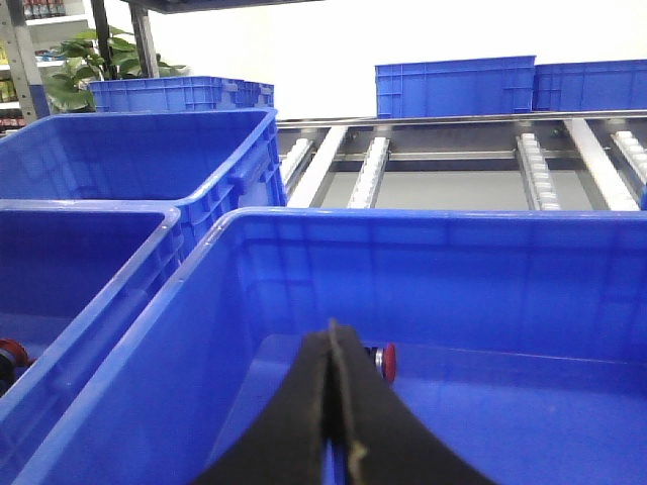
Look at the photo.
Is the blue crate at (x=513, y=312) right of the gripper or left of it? Right, judging by the image.
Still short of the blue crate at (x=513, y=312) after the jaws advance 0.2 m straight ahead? yep
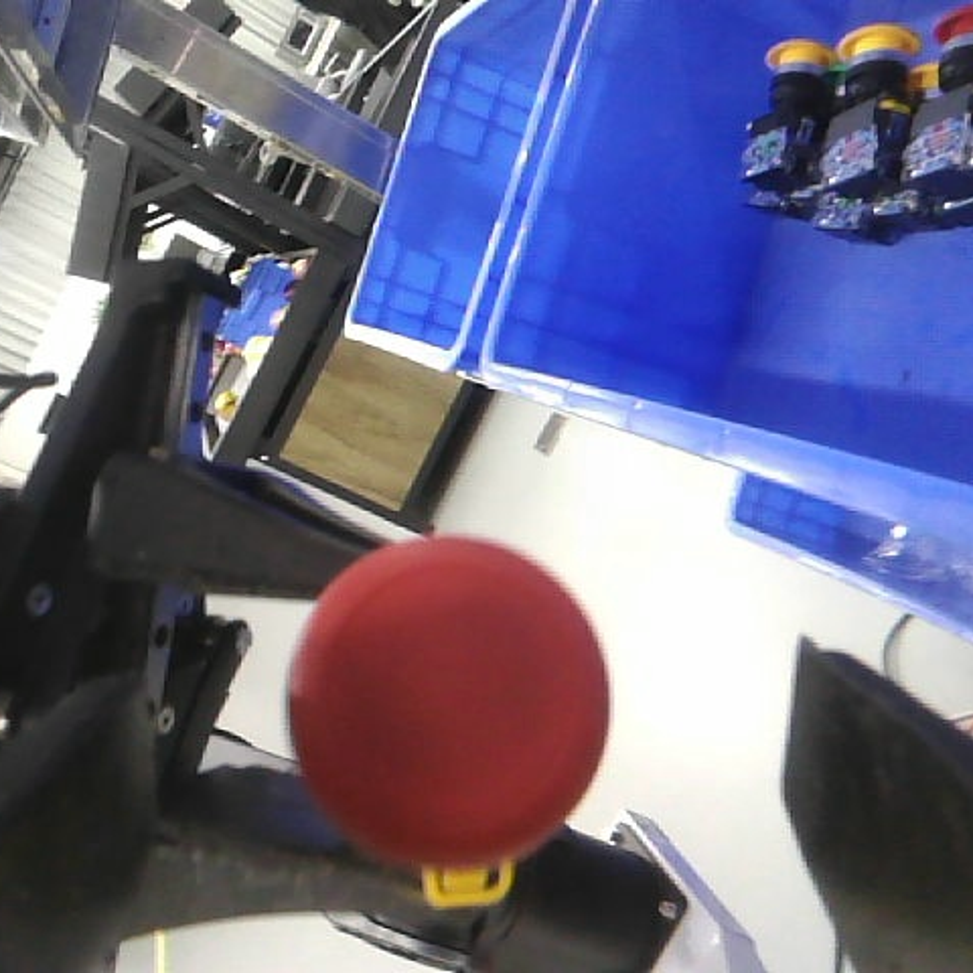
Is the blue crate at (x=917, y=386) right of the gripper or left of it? Right, judging by the image.
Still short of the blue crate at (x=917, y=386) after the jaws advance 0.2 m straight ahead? yep
